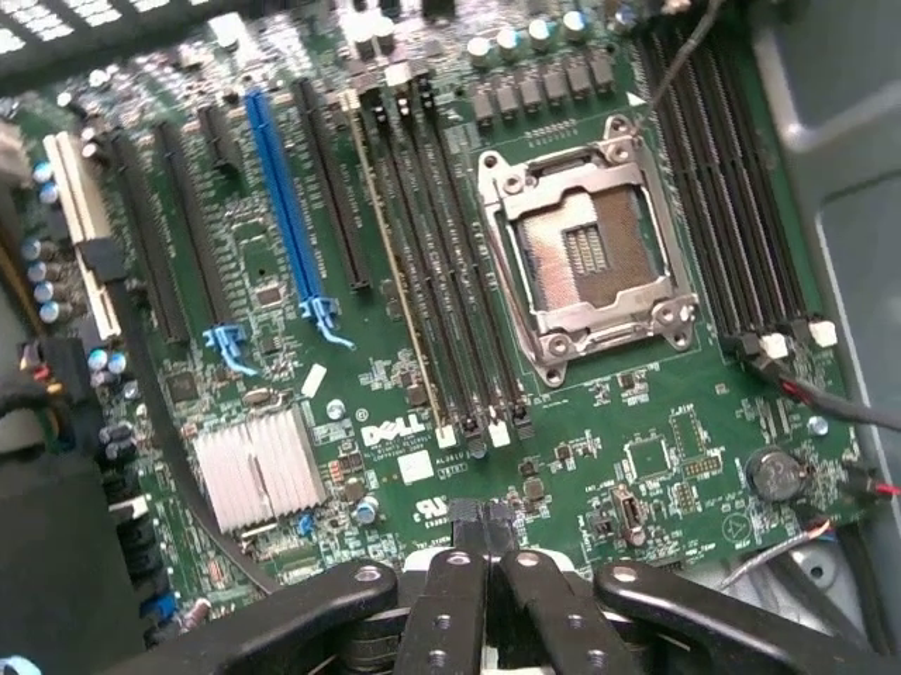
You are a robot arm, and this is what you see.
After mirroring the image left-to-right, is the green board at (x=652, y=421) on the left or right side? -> left
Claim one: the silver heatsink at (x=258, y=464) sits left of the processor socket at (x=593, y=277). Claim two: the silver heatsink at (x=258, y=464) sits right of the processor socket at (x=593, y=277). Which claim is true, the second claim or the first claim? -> the first claim
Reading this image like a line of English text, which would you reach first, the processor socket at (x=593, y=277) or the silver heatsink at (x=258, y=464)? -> the silver heatsink
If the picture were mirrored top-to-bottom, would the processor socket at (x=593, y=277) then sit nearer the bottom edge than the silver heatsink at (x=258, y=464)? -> yes
